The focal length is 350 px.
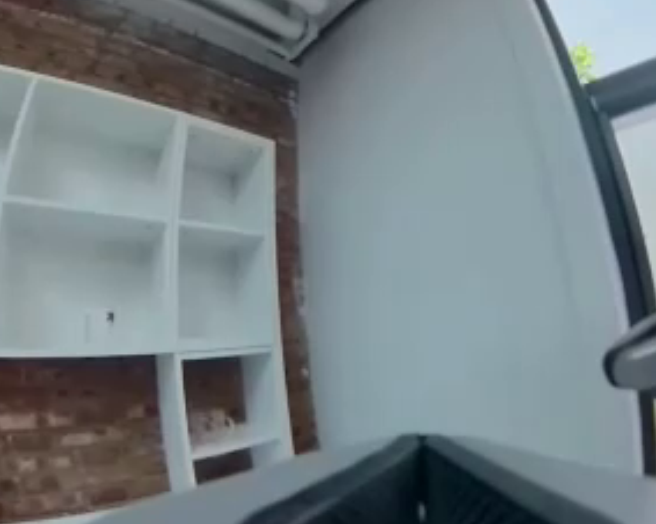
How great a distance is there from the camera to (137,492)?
36.03 inches

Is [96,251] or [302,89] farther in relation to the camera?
[302,89]

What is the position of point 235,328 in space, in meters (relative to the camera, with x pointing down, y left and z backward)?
(0.217, 0.310, -1.170)

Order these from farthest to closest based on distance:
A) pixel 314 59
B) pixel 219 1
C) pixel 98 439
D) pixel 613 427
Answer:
pixel 314 59 > pixel 219 1 > pixel 98 439 > pixel 613 427

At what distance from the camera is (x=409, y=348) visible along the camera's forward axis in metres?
1.030

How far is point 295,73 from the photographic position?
168.6 centimetres

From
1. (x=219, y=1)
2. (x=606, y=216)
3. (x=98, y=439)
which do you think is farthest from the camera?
(x=219, y=1)

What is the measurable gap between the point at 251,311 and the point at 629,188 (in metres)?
1.190

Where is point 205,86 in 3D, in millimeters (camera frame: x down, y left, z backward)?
(-700, 517, -1356)

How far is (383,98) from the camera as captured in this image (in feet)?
3.949

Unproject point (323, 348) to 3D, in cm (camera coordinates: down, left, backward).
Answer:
(33.4, 2.3, -134.2)

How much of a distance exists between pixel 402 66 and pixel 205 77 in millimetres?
795

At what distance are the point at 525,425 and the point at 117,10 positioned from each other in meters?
1.942

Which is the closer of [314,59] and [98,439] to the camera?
[98,439]

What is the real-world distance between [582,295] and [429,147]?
24.79 inches

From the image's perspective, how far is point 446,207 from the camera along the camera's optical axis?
96.6cm

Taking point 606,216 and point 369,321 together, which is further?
point 369,321

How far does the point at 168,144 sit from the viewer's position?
3.318ft

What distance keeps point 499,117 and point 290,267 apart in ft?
3.152

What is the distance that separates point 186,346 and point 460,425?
745 millimetres

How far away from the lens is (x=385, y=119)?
46.61 inches

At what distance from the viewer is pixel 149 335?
966 mm

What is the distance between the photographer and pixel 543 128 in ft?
2.436
